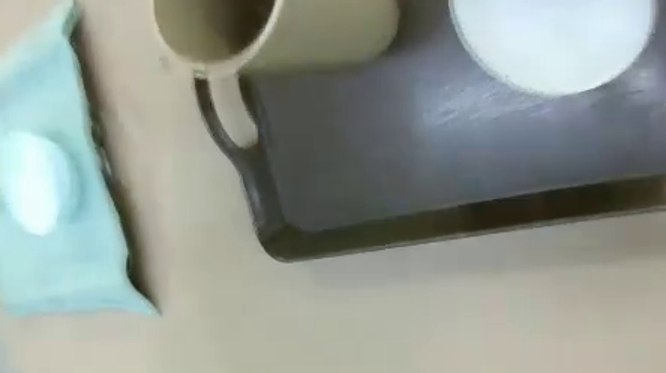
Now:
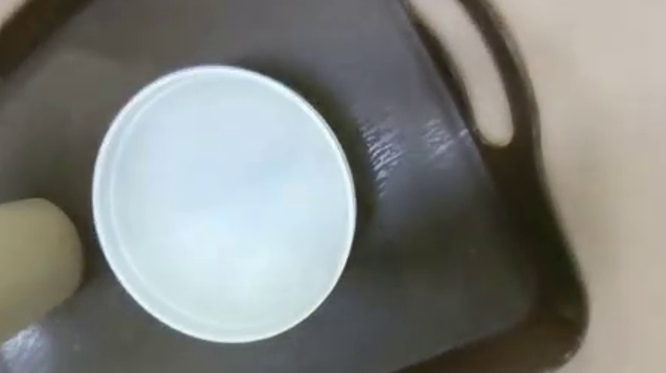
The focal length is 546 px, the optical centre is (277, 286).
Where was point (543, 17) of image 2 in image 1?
out of view
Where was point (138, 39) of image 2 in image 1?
out of view
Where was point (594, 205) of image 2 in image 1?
out of view
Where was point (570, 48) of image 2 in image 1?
out of view
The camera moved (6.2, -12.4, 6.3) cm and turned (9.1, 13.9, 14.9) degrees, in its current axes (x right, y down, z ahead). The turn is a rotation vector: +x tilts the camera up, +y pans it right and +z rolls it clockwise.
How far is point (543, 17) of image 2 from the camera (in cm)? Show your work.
Match in image 1: out of view, so can't triangulate
Depth by eye ≈ 19.9 cm
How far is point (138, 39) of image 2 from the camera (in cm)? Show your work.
Match in image 1: out of view, so can't triangulate
Depth by eye ≈ 26.0 cm
